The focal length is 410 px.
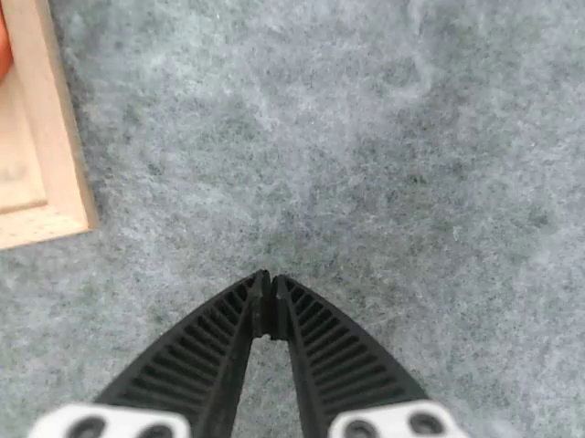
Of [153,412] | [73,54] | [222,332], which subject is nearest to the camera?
[153,412]

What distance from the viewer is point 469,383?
14.4 centimetres

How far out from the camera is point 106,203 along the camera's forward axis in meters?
0.130

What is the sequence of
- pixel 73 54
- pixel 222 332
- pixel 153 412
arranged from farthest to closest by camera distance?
pixel 73 54 > pixel 222 332 > pixel 153 412

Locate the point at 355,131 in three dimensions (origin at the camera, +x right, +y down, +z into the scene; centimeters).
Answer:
(1.8, -3.0, 13.9)

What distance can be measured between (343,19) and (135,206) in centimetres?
9.2

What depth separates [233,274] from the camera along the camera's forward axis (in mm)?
135

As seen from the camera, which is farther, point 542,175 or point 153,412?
point 542,175

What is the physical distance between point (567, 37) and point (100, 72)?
162 millimetres

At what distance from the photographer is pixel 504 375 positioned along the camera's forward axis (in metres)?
0.146

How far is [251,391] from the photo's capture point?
13.6cm

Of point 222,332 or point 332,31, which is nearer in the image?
point 222,332

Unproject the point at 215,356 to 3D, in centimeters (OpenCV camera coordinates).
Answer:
(-1.9, 3.1, 9.3)

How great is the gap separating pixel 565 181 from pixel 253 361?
0.127 m

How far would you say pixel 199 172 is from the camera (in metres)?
0.134

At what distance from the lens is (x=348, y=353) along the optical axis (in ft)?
0.305

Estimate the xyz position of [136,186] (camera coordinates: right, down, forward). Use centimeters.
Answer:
(-5.2, -1.0, 13.1)

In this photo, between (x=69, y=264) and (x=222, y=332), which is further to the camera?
(x=69, y=264)

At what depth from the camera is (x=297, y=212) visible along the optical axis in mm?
137

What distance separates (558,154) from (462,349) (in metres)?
0.078

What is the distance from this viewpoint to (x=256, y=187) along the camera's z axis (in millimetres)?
136

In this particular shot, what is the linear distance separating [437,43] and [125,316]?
13.8 centimetres

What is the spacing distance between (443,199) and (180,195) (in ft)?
0.291
